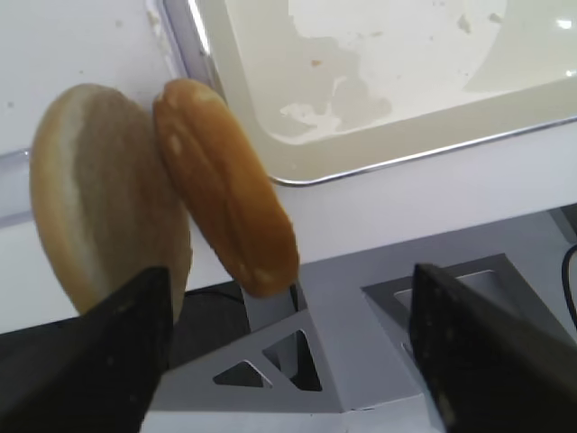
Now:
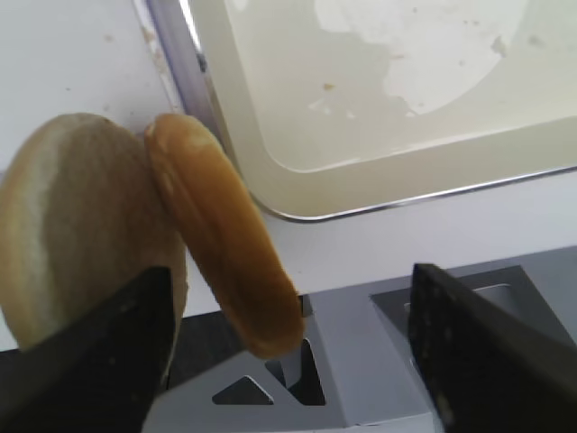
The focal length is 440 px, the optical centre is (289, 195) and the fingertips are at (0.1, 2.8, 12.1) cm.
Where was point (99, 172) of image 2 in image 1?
[116, 134]
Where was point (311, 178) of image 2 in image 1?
[301, 149]
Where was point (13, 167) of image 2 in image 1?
[46, 120]
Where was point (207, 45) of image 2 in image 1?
[207, 25]
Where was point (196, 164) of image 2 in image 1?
[204, 113]
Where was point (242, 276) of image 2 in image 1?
[247, 209]
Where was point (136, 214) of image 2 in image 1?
[146, 175]
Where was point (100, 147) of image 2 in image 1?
[115, 113]
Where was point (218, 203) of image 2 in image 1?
[224, 145]
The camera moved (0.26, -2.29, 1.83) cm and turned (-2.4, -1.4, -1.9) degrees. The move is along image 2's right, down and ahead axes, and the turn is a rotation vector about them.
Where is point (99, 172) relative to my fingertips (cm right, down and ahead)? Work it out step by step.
In image 1: (116, 134)
Lens distortion: small
Corrected for the turn = (116, 134) rotated by (2.4, 1.4, 1.9) degrees = (130, 110)
Parallax in y = 110 - 172 = -62 px
Pixels from centre = 110 - 195 = -85 px
Depth = (focal length * move down - pixels from centre * move ahead) / parallax = (440 * (-2.29) - (-85) * 1.83) / (-62) = (-1007.6 - (-155.55)) / (-62) = -852.05 / (-62) = 13.7 cm
Right of the camera = (x - centre x) * depth / focal length = (99 - 289) * 13.7 / 440 = -5.9 cm
Down from the camera = (y - centre y) * depth / focal length = (172 - 195) * 13.7 / 440 = -0.7 cm
From the fingertips = (right, down, depth) - fingertips = (-5.9, -0.7, 13.7) - (0.1, 2.8, 12.1) = (-6.0, -3.5, 1.6) cm
Between the fingers? no
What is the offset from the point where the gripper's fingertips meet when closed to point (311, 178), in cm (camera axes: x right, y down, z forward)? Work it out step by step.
In image 1: (301, 149)
Lens distortion: small
Corrected for the turn = (301, 149) rotated by (2.4, 1.4, 1.9) degrees = (314, 131)
Parallax in y = 131 - 178 = -47 px
Pixels from centre = 131 - 195 = -64 px
Depth = (focal length * move down - pixels from centre * move ahead) / parallax = (440 * (-2.29) - (-64) * 1.83) / (-47) = (-1007.6 - (-117.12)) / (-47) = -890.48 / (-47) = 18.9 cm
Right of the camera = (x - centre x) * depth / focal length = (311 - 289) * 18.9 / 440 = 0.9 cm
Down from the camera = (y - centre y) * depth / focal length = (178 - 195) * 18.9 / 440 = -0.7 cm
From the fingertips = (right, down, depth) - fingertips = (0.9, -0.7, 18.9) - (0.1, 2.8, 12.1) = (0.8, -3.5, 6.8) cm
Between the fingers? no
